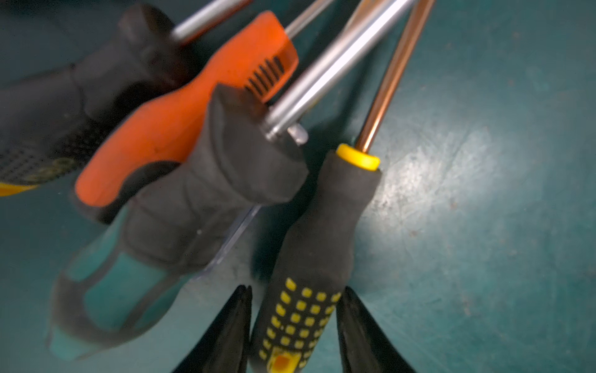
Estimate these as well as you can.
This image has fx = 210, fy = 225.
Q: What's the spacing between the jaw tips and the orange screwdriver at x=147, y=146?
A. 0.082 m
B. 0.033 m
C. 0.052 m
D. 0.021 m
A: A
